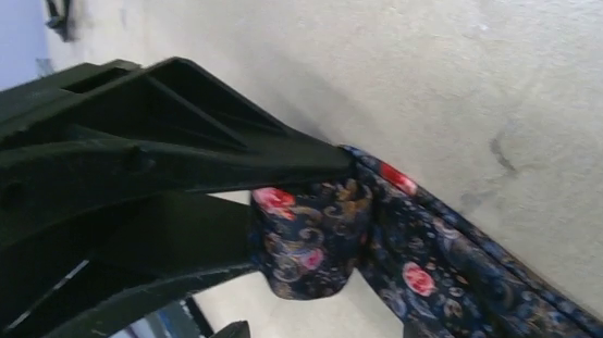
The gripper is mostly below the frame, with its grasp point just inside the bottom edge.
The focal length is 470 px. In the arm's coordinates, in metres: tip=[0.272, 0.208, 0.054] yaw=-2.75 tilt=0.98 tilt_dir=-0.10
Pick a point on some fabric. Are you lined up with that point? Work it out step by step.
Fabric: at (368, 223)
Where the gripper would land if lowered straight down: (408, 292)
Offset right in the image ≈ -0.019 m
Offset up in the image ≈ 0.021 m
Image right, in the arm's axes = (cos(yaw), sin(yaw)) = (cos(-2.75), sin(-2.75)) = (-0.924, -0.382)
Image up, in the arm's axes = (-sin(yaw), cos(yaw)) = (0.382, -0.924)
Move = offset right × image right + offset up × image up = -0.019 × (-0.924, -0.382) + 0.021 × (0.382, -0.924) = (0.026, -0.012) m
Goal = tip + move = (0.272, 0.208) + (0.026, -0.012) = (0.298, 0.196) m
Distance to move = √(0.026² + (-0.012)²) = 0.029 m
Lined up (within 0.02 m)? 0.029 ≥ 0.02, so no
